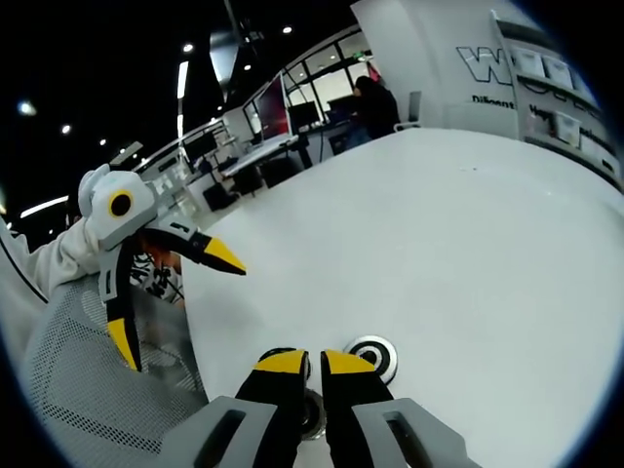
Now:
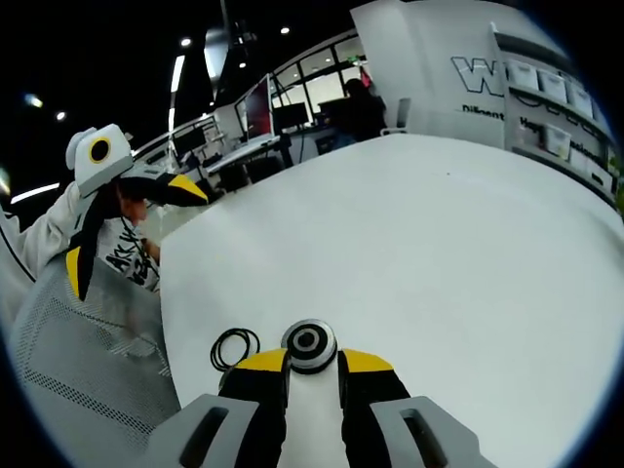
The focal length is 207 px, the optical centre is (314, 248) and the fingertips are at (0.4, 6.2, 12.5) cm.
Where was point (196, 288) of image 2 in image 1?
[223, 299]
